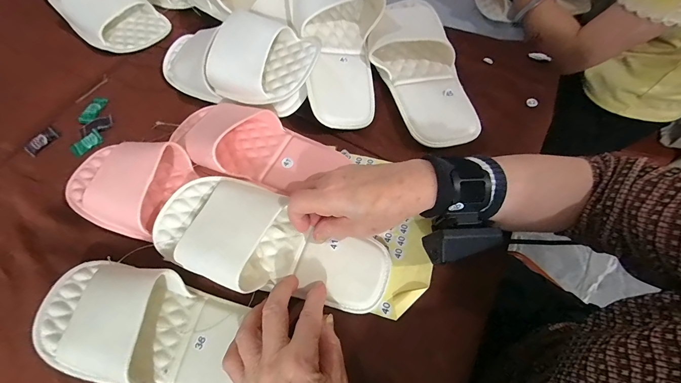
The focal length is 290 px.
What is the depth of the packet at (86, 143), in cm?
38.6
